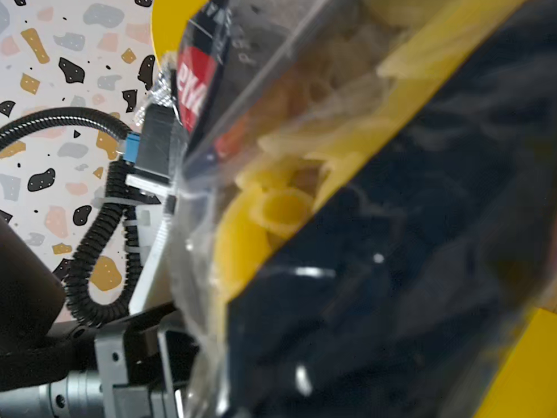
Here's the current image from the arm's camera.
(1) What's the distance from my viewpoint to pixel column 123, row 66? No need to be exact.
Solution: 67 centimetres
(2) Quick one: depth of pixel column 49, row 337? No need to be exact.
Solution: 18 centimetres
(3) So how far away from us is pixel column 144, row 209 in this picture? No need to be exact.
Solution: 17 centimetres
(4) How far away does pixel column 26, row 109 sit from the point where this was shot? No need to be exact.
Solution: 63 centimetres
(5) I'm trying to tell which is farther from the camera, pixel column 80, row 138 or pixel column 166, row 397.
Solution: Pixel column 80, row 138
